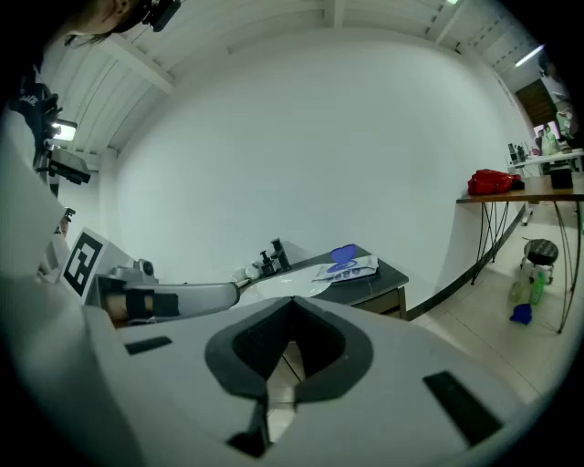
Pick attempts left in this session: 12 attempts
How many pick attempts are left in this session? There are 12 attempts left.
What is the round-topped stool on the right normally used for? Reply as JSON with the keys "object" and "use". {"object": "stool", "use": "sitting on"}
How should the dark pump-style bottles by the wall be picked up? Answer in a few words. Upright, gripping the body, not the pump.
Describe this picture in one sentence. A wide, round fisheye view past a gripper shows a white-walled room with a dark cabinet holding a white basin and bottles, and a wooden table with a red item on it to the right.
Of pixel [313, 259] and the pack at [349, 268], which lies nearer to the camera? the pack at [349, 268]
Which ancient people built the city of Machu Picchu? The Inca built Machu Picchu.
